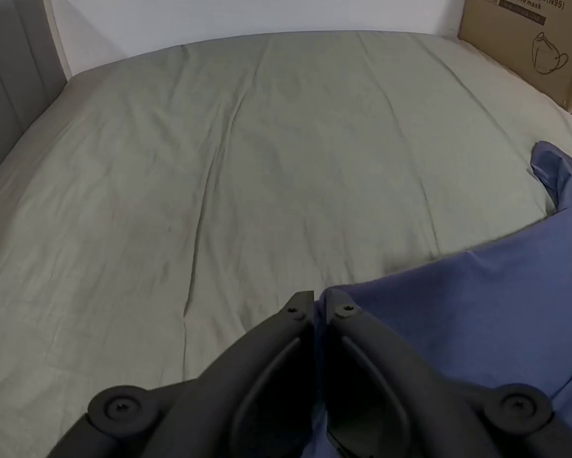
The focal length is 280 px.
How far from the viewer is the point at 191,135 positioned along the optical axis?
41.4 cm

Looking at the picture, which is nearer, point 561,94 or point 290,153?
point 290,153

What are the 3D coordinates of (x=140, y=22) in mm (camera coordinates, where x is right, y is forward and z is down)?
(-492, 659, -623)

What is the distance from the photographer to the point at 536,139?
380 millimetres

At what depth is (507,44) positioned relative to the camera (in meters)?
0.598

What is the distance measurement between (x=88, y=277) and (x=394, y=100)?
547mm

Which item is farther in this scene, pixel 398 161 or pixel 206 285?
pixel 398 161

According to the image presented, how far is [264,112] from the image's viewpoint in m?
0.443

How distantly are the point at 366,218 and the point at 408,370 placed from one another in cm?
24.9

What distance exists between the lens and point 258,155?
0.373 metres

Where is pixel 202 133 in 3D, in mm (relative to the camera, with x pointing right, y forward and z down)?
(-135, 415, -145)

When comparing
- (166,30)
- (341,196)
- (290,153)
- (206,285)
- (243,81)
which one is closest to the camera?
(206,285)

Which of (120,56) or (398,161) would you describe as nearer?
(398,161)

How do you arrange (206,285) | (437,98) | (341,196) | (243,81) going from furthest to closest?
1. (243,81)
2. (437,98)
3. (341,196)
4. (206,285)

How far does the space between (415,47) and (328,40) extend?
0.277m

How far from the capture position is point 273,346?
0.081 meters

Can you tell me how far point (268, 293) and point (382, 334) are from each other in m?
0.185

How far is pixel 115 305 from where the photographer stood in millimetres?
253

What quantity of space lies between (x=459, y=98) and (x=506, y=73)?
1.257 ft

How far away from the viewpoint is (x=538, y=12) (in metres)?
0.420

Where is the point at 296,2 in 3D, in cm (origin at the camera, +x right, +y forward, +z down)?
(1.5, 69.9, -71.1)

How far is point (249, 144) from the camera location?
388 mm

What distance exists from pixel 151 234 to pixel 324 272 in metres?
0.194
